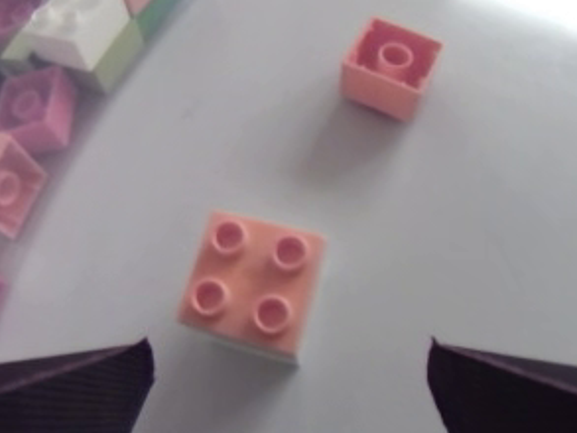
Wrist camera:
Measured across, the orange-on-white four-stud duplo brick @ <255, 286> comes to 0.031 meters.
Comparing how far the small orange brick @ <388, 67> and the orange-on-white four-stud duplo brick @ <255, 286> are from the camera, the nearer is the orange-on-white four-stud duplo brick.
